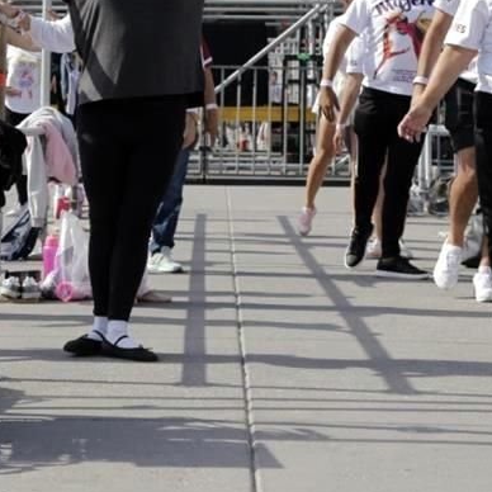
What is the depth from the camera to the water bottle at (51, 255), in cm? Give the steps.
Opposite edges: (50, 233), (44, 278)
True size parallel to the image plane ≈ 20.2 cm
Size in the image = sqrt((50 - 44)^2 + (278 - 233)^2) = 45 px
Focal length ≈ 2030 px
Depth = focal length * true size / size in the image = 2030 * 20.2 / 45 = 911.2 cm
